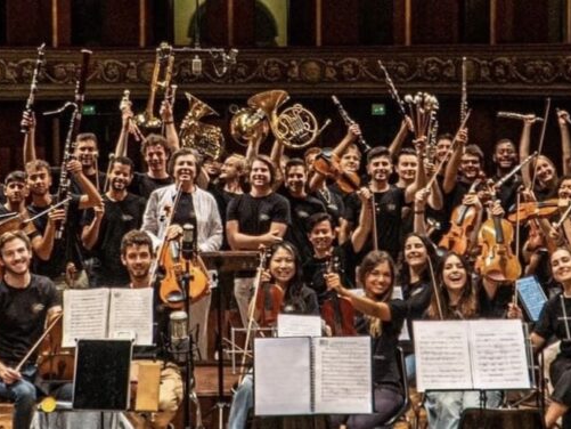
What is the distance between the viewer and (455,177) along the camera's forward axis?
1226cm

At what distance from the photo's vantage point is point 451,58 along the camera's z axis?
17346 mm

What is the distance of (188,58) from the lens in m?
17.3

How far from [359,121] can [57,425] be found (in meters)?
9.51

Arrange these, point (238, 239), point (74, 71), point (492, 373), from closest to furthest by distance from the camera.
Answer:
point (492, 373), point (238, 239), point (74, 71)

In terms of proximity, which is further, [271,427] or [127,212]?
[127,212]

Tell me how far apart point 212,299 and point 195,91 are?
6592mm

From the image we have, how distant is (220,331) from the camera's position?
9.75 m

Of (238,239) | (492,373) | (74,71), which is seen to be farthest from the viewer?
(74,71)

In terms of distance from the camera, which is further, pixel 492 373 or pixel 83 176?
pixel 83 176

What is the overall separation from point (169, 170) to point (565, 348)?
134 inches

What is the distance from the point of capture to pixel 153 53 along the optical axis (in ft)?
56.9

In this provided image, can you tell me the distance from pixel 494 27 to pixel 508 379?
9.60 metres

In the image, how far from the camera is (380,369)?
9269 millimetres

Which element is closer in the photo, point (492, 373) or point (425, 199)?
point (492, 373)

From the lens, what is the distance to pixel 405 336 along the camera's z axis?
994 cm

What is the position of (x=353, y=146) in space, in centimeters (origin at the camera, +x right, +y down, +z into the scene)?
(56, -55, 1295)

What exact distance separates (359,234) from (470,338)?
113 inches

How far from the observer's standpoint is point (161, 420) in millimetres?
9278

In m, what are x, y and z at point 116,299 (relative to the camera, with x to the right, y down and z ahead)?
(-0.96, 0.48, 8.97)

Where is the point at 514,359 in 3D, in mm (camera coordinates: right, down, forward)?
(1237, 785, 8577)

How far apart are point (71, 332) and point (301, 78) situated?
902cm

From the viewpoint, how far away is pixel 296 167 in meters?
11.6
